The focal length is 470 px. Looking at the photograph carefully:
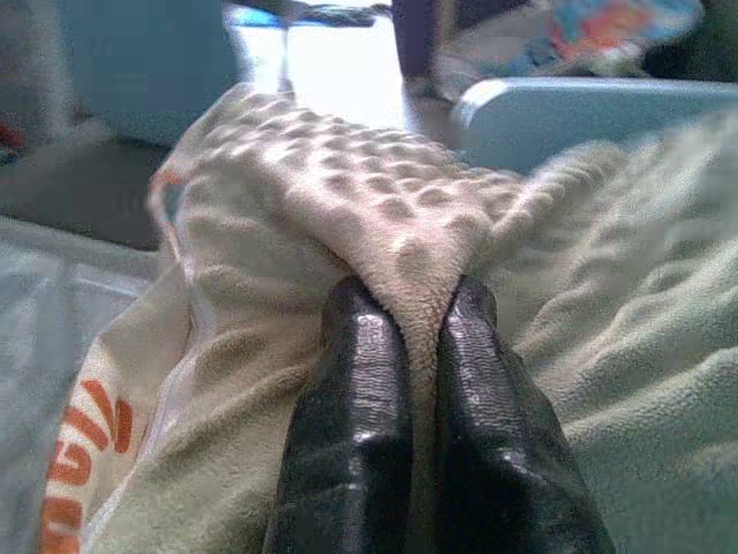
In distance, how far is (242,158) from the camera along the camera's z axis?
14.3cm

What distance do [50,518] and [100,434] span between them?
0.83 inches

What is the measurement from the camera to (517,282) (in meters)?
0.120

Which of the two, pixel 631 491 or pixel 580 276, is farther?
pixel 580 276

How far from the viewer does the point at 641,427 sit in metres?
0.079

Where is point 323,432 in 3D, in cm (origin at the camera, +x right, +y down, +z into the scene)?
(-0.7, 2.0, 6.1)

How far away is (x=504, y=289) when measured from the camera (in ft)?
0.386

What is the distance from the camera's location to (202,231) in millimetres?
134

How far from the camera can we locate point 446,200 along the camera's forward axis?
12.2cm

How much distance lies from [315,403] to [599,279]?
84 millimetres

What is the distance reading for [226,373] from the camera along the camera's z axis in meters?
0.099

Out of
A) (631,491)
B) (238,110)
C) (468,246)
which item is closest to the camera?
(631,491)

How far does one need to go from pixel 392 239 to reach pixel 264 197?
0.052 m

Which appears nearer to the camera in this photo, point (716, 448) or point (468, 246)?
point (716, 448)

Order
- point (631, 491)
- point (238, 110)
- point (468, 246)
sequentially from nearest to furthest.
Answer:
point (631, 491) → point (468, 246) → point (238, 110)

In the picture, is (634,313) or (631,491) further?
(634,313)

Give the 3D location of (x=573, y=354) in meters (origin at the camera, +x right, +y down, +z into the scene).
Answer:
(0.042, 0.016, 0.098)

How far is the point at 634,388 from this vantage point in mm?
86

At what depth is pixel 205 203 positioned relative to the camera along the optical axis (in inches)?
5.48

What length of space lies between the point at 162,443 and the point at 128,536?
0.015 metres

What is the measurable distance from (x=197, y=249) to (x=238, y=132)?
54 millimetres

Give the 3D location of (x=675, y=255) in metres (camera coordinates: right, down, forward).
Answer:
(0.078, -0.006, 0.121)

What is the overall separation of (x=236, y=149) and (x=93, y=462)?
0.097 m
